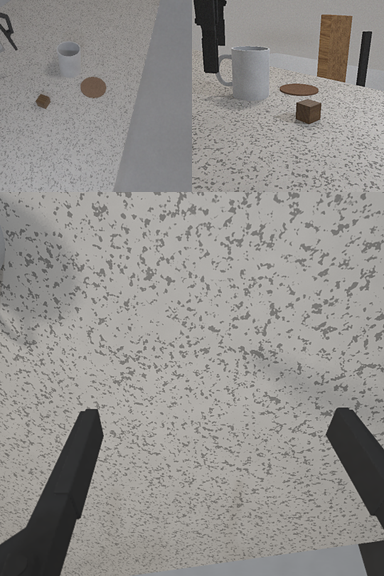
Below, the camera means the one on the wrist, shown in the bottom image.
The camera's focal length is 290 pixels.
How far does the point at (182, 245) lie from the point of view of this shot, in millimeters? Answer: 190 millimeters
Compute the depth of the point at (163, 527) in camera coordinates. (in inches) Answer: 16.8 inches
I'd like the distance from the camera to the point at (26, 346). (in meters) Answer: 0.259 meters
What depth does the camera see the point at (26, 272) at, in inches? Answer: 8.5 inches
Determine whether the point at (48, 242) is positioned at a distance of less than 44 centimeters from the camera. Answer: yes
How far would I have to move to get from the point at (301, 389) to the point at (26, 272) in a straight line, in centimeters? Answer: 23.4 centimeters
